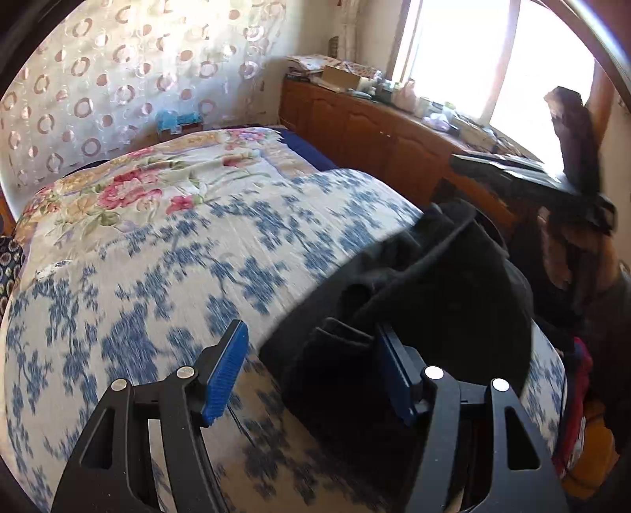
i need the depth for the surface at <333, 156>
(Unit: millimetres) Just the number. 1548
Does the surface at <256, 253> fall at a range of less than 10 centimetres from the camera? No
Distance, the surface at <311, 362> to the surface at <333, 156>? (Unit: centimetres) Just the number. 164.6
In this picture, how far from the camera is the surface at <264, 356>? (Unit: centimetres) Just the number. 14.3
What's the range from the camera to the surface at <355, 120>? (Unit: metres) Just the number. 1.282
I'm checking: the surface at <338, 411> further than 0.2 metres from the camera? No
